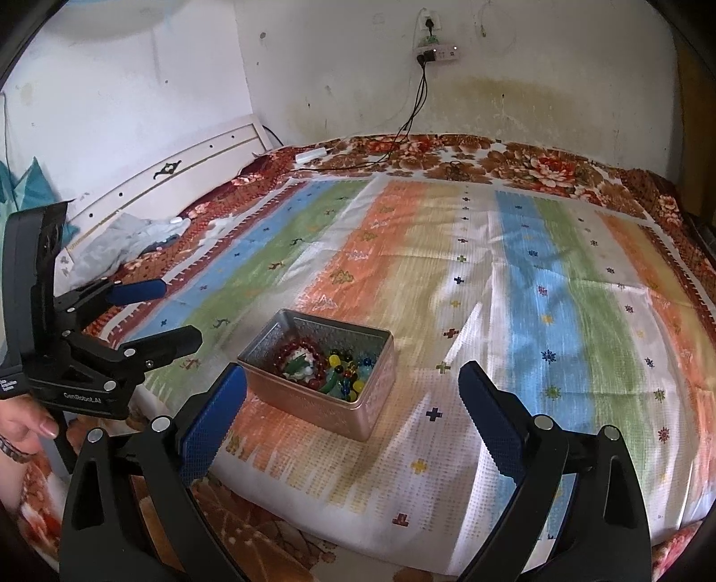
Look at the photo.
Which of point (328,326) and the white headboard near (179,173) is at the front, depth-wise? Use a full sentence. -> Of point (328,326) and the white headboard near (179,173), the camera is closer to point (328,326).
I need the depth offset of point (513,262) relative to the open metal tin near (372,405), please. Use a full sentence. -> The range offset of point (513,262) beyond the open metal tin near (372,405) is 187 millimeters.
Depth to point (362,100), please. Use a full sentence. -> In this image, the depth of point (362,100) is roughly 977 millimeters.
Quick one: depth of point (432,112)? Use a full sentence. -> In camera coordinates, point (432,112) has a depth of 903 millimeters.
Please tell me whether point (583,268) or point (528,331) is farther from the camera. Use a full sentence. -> Ranking point (583,268) and point (528,331) by depth, the farther comes out as point (583,268).
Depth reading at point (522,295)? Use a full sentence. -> The estimated depth of point (522,295) from the camera is 353 millimeters.
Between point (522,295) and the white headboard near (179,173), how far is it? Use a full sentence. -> The distance of the white headboard near (179,173) from point (522,295) is about 1217 millimeters.
